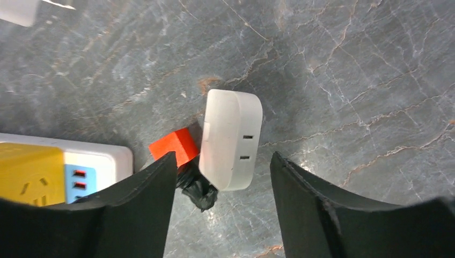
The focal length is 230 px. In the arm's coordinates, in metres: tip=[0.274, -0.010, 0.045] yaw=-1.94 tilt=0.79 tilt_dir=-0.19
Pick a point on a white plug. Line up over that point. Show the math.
White plug: pixel (230, 137)
Where the gripper would land: (223, 155)
Offset right in the image ≈ 0.006 m
Offset up in the image ≈ 0.013 m
Image right, in the arm's axes = (cos(yaw), sin(yaw)) = (cos(-1.94), sin(-1.94)) = (-0.361, -0.933)
Image up, in the arm's axes = (-sin(yaw), cos(yaw)) = (0.933, -0.361)
Move = offset right × image right + offset up × image up = 0.006 × (-0.361, -0.933) + 0.013 × (0.933, -0.361) = (0.010, -0.010) m
Goal = tip + move = (0.274, -0.010) + (0.010, -0.010) = (0.284, -0.020) m
Distance to move = √(0.010² + (-0.010)²) = 0.014 m
Lined up before the move (within 0.02 m)? 0.014 < 0.02, so yes
